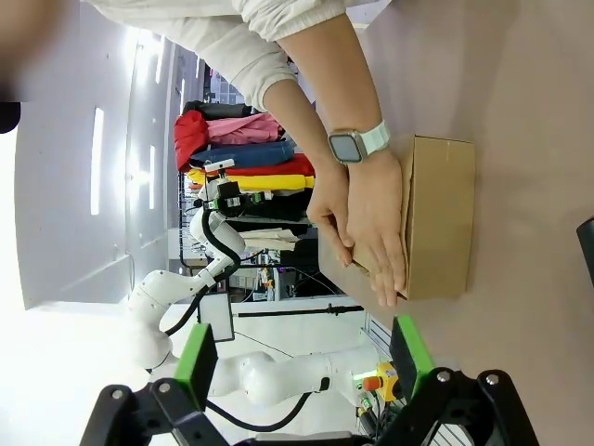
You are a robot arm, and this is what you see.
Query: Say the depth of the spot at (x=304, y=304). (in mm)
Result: roughly 2089 mm
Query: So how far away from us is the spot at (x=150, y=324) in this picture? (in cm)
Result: roughly 79.1 cm
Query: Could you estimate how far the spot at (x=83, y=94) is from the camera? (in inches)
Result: roughly 101.5 in
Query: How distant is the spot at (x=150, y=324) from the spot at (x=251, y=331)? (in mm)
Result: roughly 464 mm
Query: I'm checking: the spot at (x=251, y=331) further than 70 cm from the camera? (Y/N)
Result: Y
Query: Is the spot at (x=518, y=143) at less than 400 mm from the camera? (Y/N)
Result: Y
